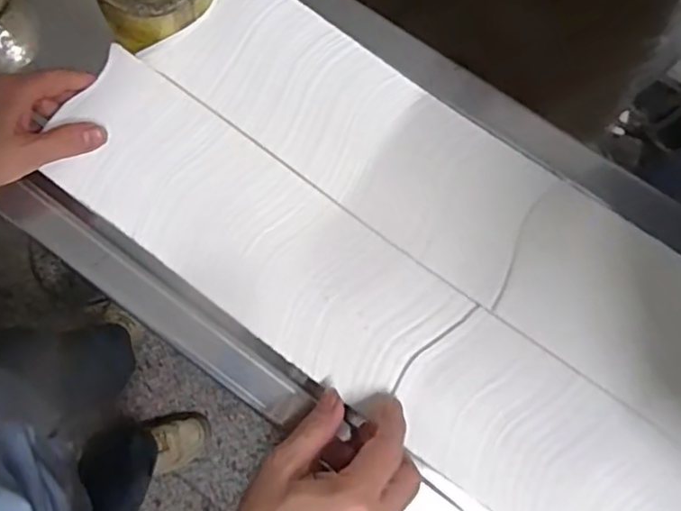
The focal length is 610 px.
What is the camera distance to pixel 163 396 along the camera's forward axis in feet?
4.181

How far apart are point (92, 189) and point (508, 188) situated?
308mm

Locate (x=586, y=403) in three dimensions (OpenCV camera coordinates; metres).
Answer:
(0.162, 0.097, 0.461)

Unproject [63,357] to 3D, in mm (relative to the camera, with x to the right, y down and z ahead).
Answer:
(-575, 210, 1205)

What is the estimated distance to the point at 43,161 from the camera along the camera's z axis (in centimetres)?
40.5

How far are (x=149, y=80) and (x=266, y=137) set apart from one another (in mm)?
101

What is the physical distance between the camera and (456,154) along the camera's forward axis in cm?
46.9

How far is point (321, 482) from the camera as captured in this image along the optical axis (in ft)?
1.220

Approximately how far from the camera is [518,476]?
450 millimetres

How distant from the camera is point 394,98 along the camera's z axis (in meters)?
0.470

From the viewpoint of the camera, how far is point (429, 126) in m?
0.469

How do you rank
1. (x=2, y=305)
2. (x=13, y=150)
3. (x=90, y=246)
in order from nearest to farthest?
(x=13, y=150)
(x=90, y=246)
(x=2, y=305)

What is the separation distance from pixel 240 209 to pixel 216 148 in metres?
0.051

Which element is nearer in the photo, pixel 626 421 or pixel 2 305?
pixel 626 421

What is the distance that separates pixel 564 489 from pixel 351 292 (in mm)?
188

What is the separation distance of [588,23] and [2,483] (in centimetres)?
82.8

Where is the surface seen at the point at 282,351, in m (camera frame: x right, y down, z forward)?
(-0.042, 0.065, 0.423)

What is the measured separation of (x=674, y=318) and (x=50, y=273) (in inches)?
47.09

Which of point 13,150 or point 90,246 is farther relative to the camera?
point 90,246

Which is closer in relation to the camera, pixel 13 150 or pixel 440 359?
pixel 13 150

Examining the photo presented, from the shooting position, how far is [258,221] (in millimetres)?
449

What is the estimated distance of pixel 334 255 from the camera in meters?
0.448

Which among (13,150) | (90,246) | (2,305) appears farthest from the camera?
(2,305)
